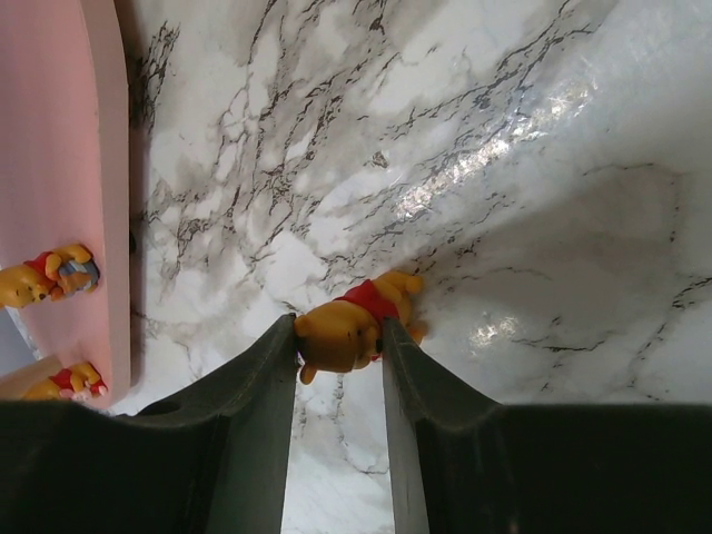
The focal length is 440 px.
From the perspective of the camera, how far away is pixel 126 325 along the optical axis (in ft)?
1.000

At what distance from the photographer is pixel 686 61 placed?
0.099 m

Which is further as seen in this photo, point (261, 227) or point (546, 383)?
point (261, 227)

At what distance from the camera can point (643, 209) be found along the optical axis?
0.114 m

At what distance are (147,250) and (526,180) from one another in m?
0.243

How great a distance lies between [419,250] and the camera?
0.160 m

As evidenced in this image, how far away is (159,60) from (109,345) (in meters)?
0.196

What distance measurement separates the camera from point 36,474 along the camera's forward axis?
35 millimetres

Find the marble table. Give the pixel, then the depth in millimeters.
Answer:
(501,134), 129 millimeters

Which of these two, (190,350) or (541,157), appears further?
(190,350)

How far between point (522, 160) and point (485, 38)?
1.41 inches

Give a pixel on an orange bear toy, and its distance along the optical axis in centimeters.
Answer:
(358, 314), 14.3 centimeters

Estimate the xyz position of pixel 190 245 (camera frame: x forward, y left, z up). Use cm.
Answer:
(25.0, 9.7, 1.6)

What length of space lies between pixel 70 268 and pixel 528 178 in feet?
0.831

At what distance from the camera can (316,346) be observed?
0.138m

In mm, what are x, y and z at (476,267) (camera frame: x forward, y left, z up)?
(149, -40, 2)

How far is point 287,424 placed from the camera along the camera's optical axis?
125 millimetres

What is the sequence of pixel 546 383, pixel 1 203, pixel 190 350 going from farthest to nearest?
pixel 1 203 > pixel 190 350 > pixel 546 383

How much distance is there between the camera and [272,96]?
0.575ft
